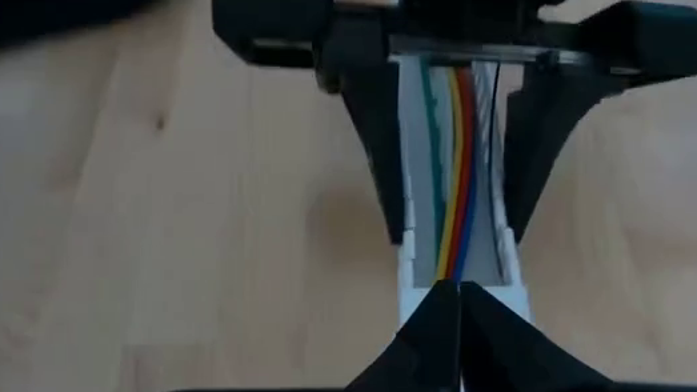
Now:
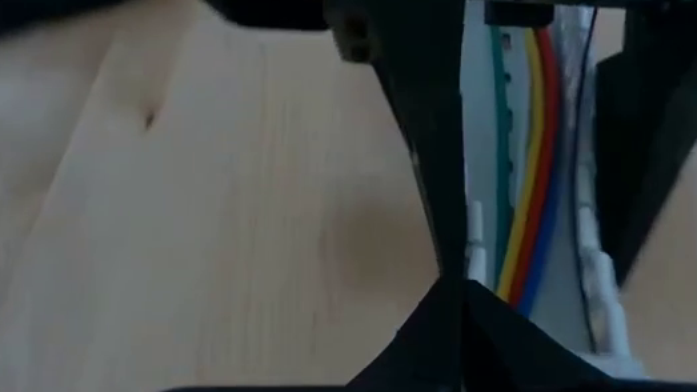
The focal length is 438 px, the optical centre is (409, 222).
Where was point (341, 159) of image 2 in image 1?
[322, 162]
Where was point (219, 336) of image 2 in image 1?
[235, 296]
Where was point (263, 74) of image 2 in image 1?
[253, 90]
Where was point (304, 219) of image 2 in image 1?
[295, 208]
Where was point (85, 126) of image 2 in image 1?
[102, 130]
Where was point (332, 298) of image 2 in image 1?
[320, 266]
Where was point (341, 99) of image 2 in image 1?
[319, 113]
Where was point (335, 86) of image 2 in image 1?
[314, 102]
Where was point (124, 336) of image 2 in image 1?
[159, 298]
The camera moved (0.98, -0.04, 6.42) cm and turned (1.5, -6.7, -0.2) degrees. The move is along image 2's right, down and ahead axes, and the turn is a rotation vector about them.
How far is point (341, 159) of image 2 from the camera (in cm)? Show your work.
In image 1: (322, 162)
Lens distortion: small
Without the rotation = (322, 162) rotated by (-1.5, 6.7, 0.2) degrees = (375, 174)
Shift in x = 375 − 341 = 34 px
Pixels from centre = 375 − 409 = -34 px
Depth = (focal length × move right − pixels from centre × move ahead) ÷ shift = (438 × 0.98 − (-34) × 6.42) ÷ 34 = (429.24 − (-218.28)) ÷ 34 = 647.52 ÷ 34 = 19.0 cm
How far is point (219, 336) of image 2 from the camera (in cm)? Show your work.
In image 1: (235, 296)
Lens distortion: small
Without the rotation = (235, 296) rotated by (-1.5, 6.7, 0.2) degrees = (291, 304)
Shift in x = 291 − 219 = 72 px
Pixels from centre = 291 − 409 = -118 px
Depth = (focal length × move right − pixels from centre × move ahead) ÷ shift = (438 × 0.98 − (-118) × 6.42) ÷ 72 = (429.24 − (-757.56)) ÷ 72 = 1186.8 ÷ 72 = 16.5 cm
